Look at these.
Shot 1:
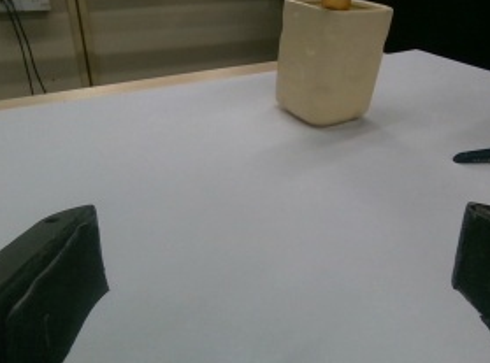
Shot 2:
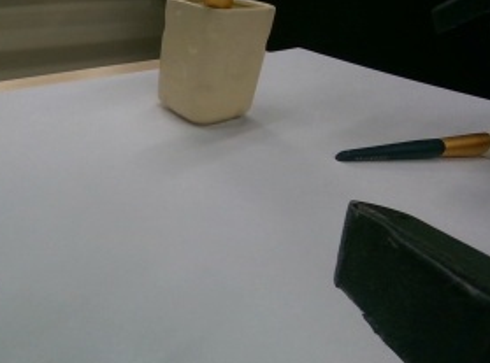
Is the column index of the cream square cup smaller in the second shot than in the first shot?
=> yes
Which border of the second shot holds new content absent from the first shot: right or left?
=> right
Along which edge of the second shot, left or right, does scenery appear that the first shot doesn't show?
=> right
